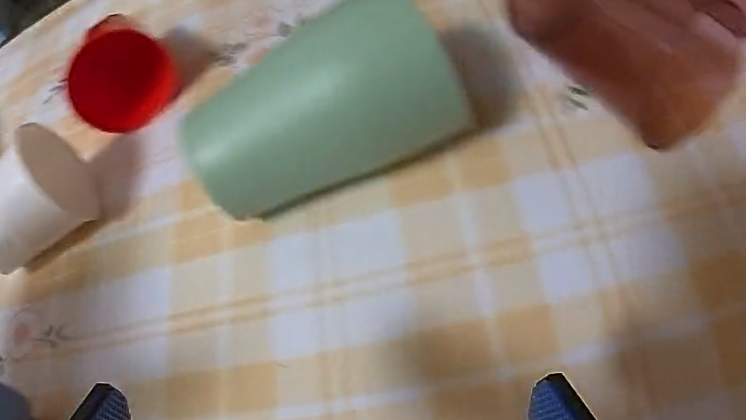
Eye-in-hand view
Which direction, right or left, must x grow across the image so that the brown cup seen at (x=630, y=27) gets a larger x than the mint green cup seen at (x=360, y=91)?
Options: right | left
right
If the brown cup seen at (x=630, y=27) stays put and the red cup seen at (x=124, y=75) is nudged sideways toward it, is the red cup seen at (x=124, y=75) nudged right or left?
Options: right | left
right
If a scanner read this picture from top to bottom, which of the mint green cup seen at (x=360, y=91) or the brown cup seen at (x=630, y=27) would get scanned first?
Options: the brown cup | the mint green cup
the brown cup
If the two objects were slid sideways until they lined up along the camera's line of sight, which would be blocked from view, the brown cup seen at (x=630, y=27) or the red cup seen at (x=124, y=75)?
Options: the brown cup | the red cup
the red cup
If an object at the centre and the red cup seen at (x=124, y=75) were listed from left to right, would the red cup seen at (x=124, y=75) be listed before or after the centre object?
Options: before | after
before
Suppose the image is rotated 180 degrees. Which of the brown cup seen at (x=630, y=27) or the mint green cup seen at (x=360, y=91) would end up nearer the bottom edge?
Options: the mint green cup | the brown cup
the brown cup
